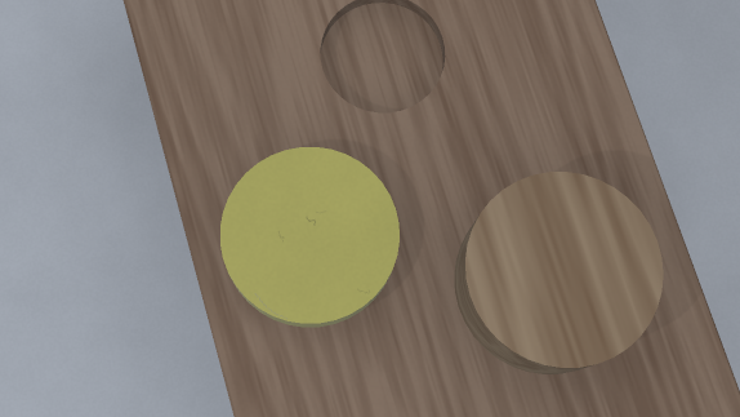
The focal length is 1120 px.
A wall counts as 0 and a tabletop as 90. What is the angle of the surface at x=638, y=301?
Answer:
90 deg.
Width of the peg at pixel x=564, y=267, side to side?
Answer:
4 cm.
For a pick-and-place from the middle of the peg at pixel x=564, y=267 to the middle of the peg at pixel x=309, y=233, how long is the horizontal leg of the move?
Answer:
5 cm.
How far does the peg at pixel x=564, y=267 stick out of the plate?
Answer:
2 cm.
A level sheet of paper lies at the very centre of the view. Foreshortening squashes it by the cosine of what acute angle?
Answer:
12 deg.
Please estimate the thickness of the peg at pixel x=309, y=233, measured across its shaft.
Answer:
4 cm.
